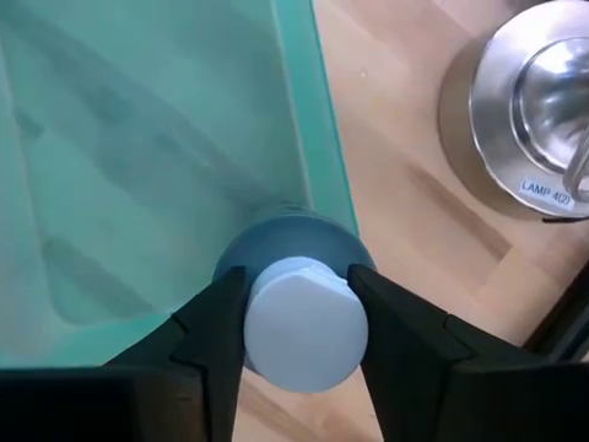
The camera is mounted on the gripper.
### whether the spot at pixel <194, 149> is farther from the viewer than the spot at pixel <271, 303>
Write 1 for yes and 0 for no.
1

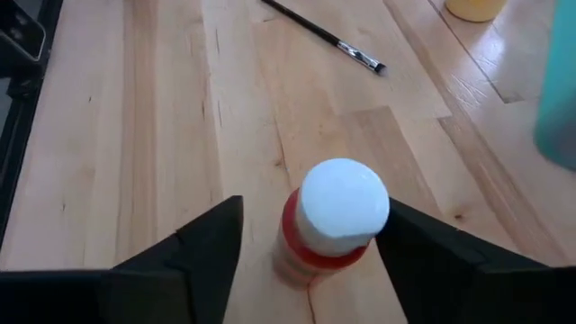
### whether the spot at pixel <552, 31> is farther from the viewer than the spot at pixel <171, 153>
Write 1 for yes and 0 for no.
1

